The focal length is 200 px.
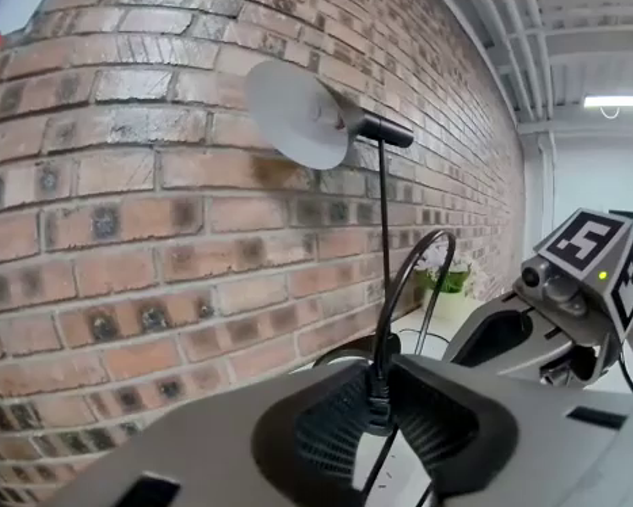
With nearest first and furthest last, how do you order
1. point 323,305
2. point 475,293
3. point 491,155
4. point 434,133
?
1. point 323,305
2. point 475,293
3. point 434,133
4. point 491,155

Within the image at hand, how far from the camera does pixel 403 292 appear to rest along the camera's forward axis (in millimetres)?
516

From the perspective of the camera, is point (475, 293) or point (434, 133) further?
point (434, 133)

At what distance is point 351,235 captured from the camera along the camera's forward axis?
1.351 ft

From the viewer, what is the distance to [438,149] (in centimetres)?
55.9

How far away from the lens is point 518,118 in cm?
162.3

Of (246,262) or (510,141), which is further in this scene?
(510,141)

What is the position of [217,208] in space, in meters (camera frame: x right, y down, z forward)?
(-0.141, -0.063, 0.288)

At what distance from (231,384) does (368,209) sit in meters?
0.420

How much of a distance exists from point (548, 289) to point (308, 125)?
33.4cm

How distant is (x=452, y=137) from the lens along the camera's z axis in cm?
60.6

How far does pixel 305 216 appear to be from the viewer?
0.358 m

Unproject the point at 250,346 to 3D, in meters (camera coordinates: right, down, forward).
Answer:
(-0.114, 0.149, 0.326)

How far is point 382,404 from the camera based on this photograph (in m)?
0.090

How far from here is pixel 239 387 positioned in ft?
1.041

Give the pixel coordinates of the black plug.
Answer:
(373,392)

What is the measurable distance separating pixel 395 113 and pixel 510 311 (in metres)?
0.526

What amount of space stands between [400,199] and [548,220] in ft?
10.626
